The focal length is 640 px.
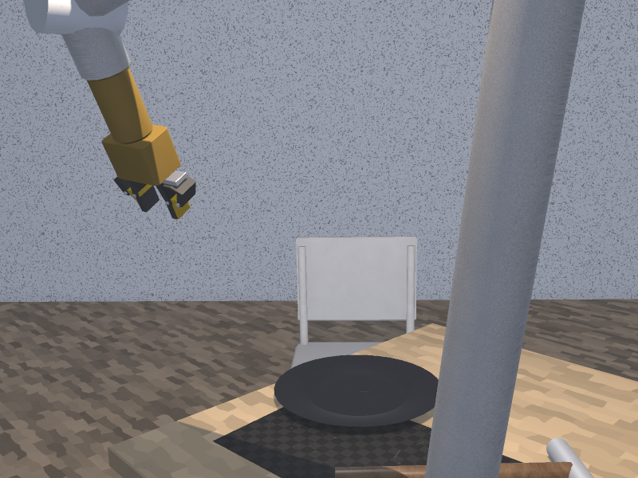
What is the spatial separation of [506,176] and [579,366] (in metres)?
0.78

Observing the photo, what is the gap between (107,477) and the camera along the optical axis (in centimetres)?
232.2

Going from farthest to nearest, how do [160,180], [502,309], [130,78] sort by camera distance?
[160,180] > [130,78] > [502,309]

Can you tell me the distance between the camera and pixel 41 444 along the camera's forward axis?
2559mm

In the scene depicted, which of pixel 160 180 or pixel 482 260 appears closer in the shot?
pixel 482 260

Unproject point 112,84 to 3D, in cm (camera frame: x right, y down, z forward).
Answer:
(-20.0, -15.0, 62.3)

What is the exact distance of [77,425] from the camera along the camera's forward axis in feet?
8.89

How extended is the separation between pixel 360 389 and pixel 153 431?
0.30 metres

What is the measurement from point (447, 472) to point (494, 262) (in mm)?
155

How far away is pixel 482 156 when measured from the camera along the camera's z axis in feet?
1.25

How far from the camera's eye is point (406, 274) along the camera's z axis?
2.25 m

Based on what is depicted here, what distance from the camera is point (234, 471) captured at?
764 millimetres

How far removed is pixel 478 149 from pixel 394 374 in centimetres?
68.1

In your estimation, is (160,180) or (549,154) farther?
(160,180)

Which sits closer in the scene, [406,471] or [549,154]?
[549,154]

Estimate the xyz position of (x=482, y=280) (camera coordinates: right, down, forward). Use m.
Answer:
(0.101, 0.026, 0.395)

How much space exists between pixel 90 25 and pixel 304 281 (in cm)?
172.3

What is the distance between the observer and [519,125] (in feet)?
1.19

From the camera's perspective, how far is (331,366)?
104.1cm

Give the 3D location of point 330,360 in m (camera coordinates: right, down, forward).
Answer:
(0.019, 0.200, 1.057)

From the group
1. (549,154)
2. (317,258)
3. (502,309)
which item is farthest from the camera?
(317,258)

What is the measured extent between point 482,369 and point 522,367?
27.18 inches

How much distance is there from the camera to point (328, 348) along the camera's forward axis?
2.27m
